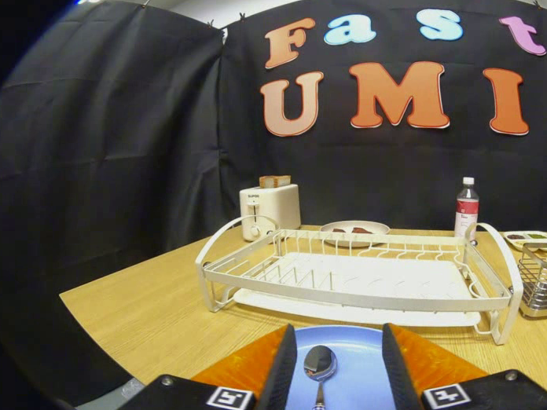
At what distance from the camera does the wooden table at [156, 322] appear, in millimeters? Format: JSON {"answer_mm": 327}
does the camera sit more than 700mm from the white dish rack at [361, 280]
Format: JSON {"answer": false}
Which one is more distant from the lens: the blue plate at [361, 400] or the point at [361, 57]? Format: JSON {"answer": "point at [361, 57]"}
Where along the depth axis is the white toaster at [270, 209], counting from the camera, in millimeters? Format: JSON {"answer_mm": 677}
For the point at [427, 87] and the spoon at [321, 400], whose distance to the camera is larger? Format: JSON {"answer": "point at [427, 87]"}
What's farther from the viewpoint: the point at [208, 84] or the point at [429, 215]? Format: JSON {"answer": "point at [208, 84]"}
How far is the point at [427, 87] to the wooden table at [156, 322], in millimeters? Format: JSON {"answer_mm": 1016}
